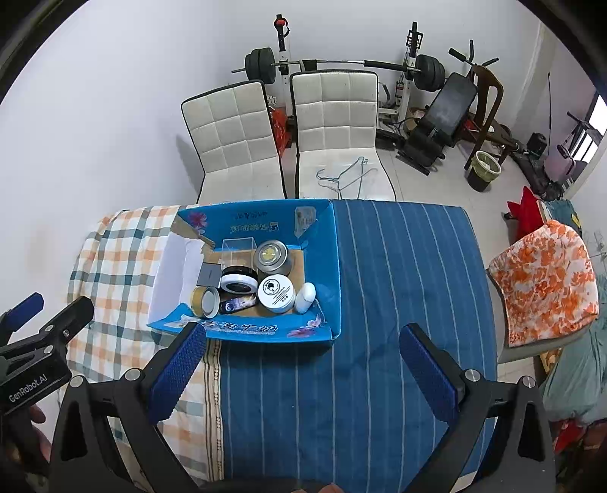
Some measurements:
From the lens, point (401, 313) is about 16.9 inches away.
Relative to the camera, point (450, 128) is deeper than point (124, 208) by 21.6 inches.
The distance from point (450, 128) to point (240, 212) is 67.3 inches.
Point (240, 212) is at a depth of 17.8 inches.
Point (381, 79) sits 59.3 inches from the camera.
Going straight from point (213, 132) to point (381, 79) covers 61.5 inches.
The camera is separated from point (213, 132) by 37.0 inches.
